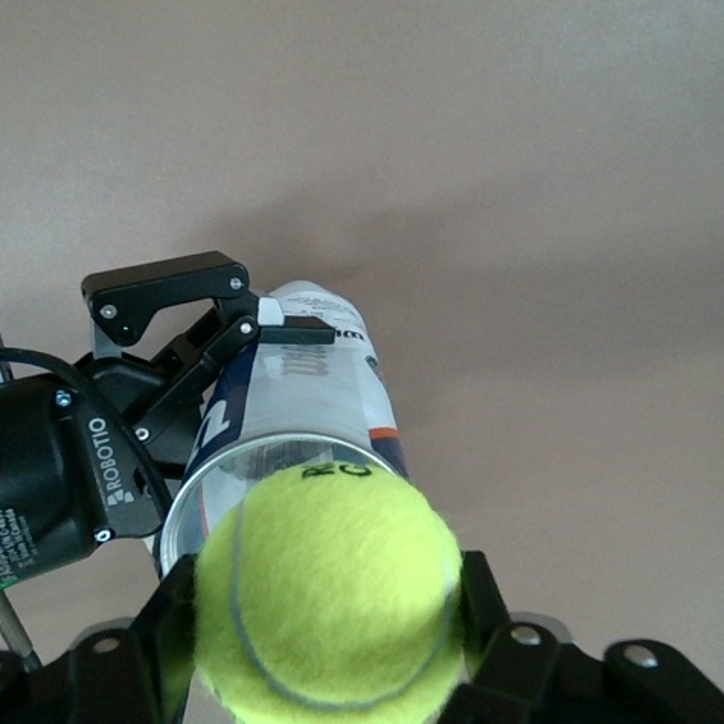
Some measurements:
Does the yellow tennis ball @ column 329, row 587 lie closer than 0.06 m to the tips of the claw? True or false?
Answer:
true
